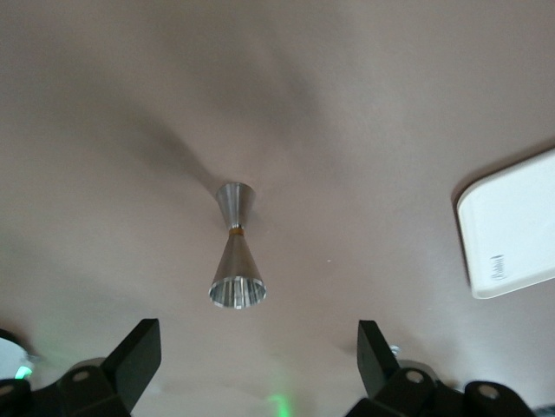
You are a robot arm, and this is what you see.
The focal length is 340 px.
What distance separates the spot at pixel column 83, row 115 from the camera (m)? 0.269 m
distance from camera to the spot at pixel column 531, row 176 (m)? 0.378 m
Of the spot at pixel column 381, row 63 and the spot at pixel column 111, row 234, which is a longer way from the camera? the spot at pixel column 111, row 234
